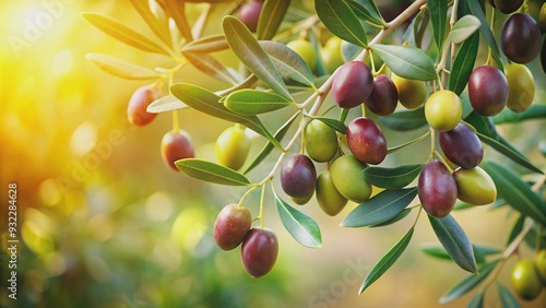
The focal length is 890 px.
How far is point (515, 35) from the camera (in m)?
0.37
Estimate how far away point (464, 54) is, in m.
0.36
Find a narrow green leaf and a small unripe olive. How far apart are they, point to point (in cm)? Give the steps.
Narrow green leaf: pixel (123, 33), depth ≈ 44.1 cm
Small unripe olive: pixel (233, 147), depth ≈ 41.6 cm
Gap in the image plane ≈ 8.0 cm
Depth gap = 44.1 - 41.6 = 2.5 cm
Distance = sqrt(gap in the image plane^2 + depth gap^2) = sqrt(8.0^2 + 2.5^2) = 8.4 cm
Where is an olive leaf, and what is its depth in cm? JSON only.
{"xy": [253, 55], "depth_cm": 36.7}
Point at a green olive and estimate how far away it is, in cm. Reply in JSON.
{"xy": [519, 87], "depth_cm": 37.9}
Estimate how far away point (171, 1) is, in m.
0.42
